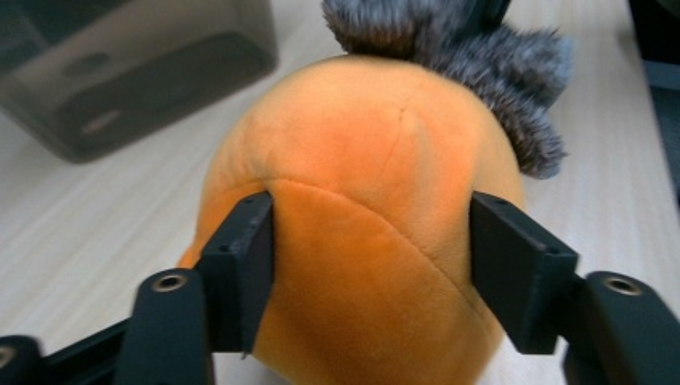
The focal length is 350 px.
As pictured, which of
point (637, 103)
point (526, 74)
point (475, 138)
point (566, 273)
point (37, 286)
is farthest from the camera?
point (637, 103)

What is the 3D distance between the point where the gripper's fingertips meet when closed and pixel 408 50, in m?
0.063

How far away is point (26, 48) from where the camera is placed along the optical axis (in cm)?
20.3

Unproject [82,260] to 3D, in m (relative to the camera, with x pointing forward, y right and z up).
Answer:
(0.209, -0.156, -0.041)

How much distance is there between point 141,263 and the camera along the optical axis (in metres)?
0.203

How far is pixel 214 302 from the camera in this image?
0.066 meters

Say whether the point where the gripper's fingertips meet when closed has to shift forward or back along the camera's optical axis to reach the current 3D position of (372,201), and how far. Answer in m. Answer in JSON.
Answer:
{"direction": "back", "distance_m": 0.032}

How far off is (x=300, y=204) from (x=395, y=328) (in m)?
0.037

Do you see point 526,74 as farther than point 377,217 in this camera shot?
Yes

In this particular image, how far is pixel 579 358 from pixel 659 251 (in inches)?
6.25

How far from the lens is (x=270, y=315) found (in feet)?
0.299

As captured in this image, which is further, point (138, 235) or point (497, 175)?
point (138, 235)

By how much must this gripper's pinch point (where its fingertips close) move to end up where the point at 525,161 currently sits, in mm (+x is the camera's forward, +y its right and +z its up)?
(19, 61, 20)

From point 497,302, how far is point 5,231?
0.988 ft

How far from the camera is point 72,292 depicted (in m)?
0.196

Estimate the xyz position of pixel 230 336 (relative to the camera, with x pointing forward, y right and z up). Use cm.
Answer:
(6.7, -2.1, -2.8)

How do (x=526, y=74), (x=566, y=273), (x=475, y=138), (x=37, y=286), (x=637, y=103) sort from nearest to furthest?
(x=566, y=273), (x=475, y=138), (x=526, y=74), (x=37, y=286), (x=637, y=103)

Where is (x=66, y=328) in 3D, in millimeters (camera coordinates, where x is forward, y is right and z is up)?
(183, -145, -72)

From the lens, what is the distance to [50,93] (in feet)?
0.736

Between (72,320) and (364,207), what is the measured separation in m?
0.193

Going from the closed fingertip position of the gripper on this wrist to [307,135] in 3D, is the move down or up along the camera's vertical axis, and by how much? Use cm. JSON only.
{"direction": "up", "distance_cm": 2.2}

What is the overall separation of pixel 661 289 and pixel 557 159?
0.095 meters

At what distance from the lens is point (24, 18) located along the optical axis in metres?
0.194

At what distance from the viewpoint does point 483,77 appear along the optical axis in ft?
0.415

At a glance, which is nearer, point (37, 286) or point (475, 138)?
point (475, 138)

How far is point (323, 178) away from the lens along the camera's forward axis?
0.275ft

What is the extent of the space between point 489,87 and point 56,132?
0.909 feet
